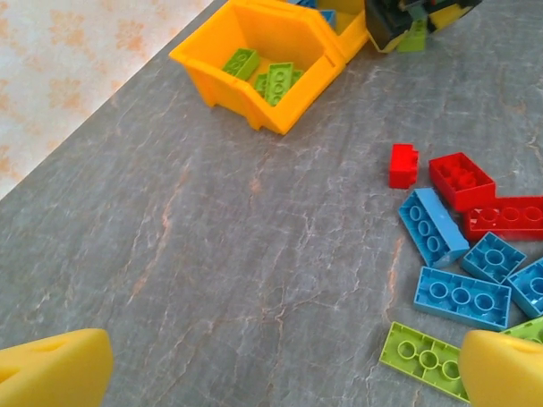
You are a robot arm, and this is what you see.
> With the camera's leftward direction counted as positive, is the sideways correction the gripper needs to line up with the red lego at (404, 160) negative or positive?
Negative.
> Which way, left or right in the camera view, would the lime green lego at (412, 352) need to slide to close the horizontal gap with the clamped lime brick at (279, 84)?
Left.
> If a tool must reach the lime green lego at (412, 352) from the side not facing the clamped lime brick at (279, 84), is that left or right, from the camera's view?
Right.
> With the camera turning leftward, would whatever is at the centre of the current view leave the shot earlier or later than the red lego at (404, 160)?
Later.
